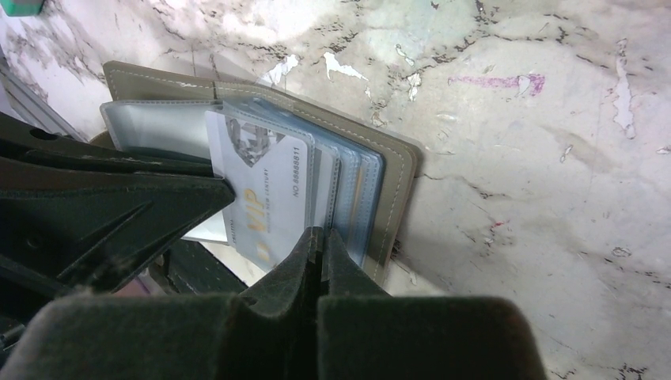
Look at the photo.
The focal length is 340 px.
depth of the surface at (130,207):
151 millimetres
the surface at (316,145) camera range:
134 millimetres
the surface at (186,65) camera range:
190 millimetres
